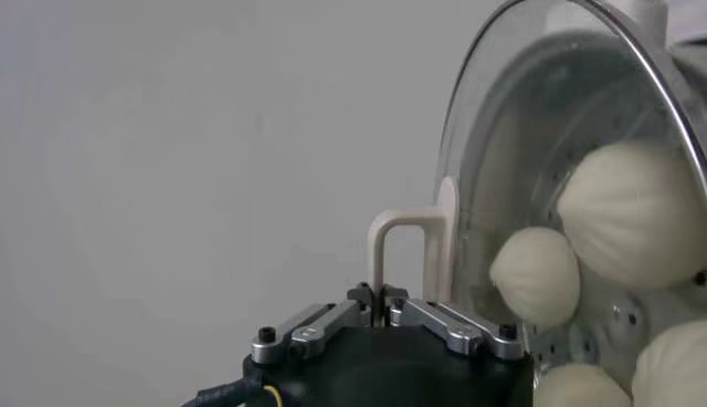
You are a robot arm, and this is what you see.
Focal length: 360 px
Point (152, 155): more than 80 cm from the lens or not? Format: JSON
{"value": false}
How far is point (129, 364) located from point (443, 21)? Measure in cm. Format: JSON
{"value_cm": 67.9}
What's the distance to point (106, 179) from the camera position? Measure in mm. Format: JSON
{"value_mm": 518}
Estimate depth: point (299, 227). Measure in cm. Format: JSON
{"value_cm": 52.5}
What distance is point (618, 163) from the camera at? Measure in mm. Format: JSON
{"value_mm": 185}
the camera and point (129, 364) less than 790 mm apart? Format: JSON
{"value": true}
